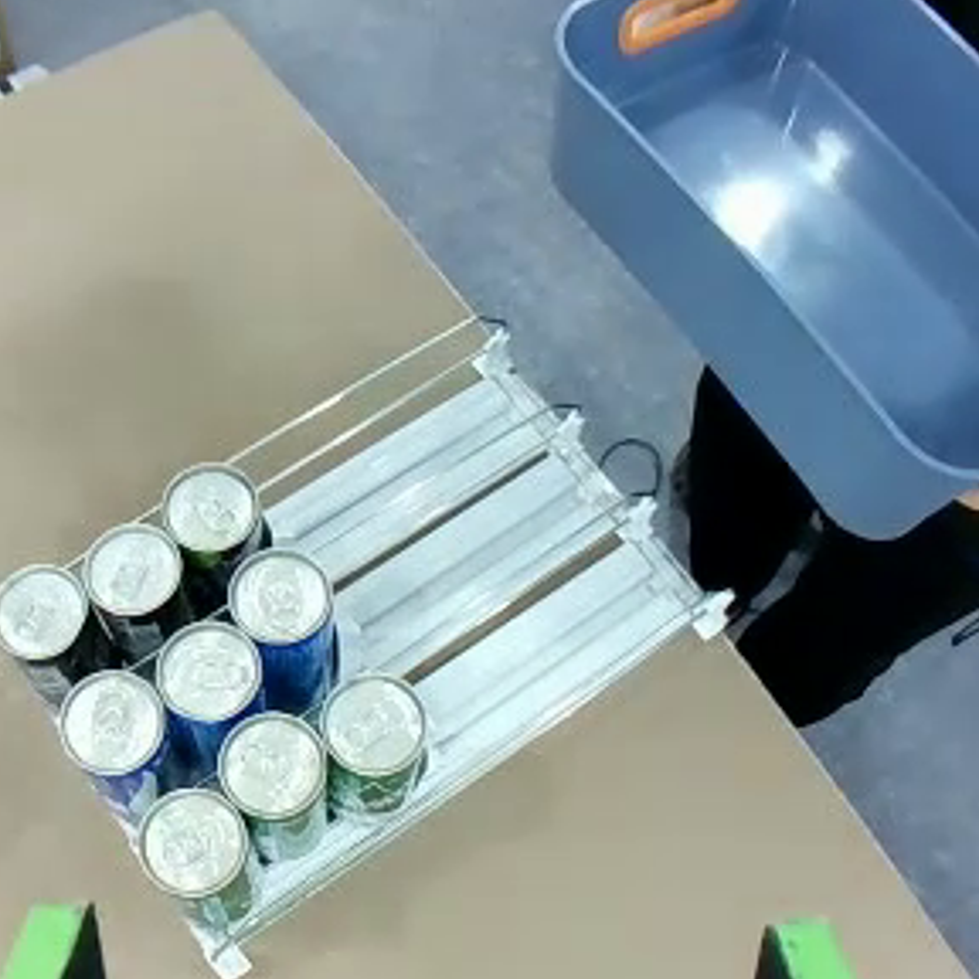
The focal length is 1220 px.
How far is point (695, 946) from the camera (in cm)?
68.7
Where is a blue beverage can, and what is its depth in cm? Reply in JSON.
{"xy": [110, 715], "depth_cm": 57.6}
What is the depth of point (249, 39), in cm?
208.2
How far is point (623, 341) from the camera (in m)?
1.904
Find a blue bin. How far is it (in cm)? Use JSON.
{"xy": [865, 229], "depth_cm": 58.5}
